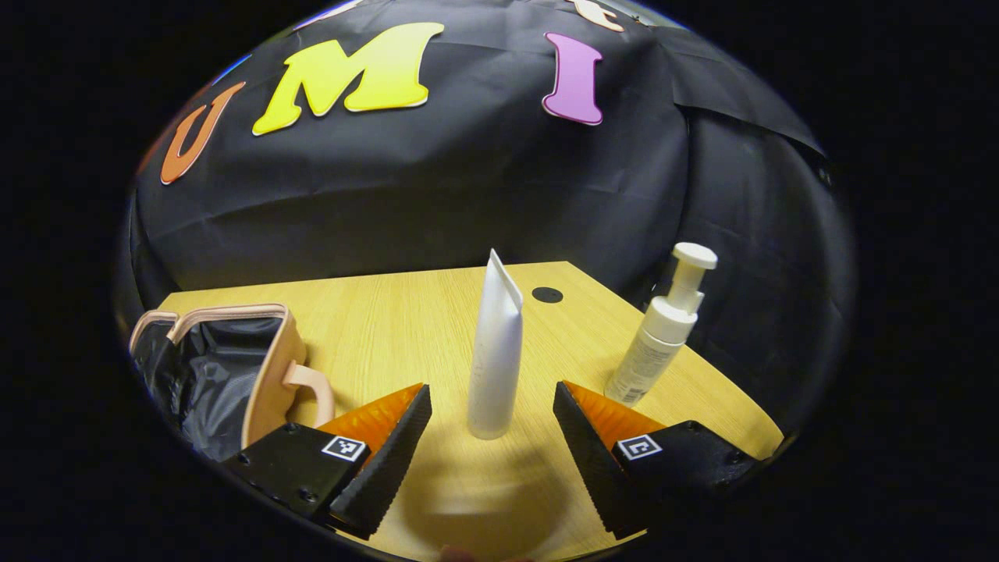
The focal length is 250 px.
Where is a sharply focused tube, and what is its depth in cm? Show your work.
Pixel: (495, 351)
Edge pixels: (474, 343), (521, 348)
Apparent size = sqrt((521 - 474)^2 + (348 - 343)^2) = 47 px
Actual size: about 2.6 cm
Distance = focal length * actual size / apparent size = 250 * 2.6 / 47 = 13.8 cm
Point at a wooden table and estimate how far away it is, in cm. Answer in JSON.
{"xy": [406, 328], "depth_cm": 30.0}
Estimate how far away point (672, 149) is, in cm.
46.0
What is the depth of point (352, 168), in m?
0.302
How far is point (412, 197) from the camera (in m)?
0.367
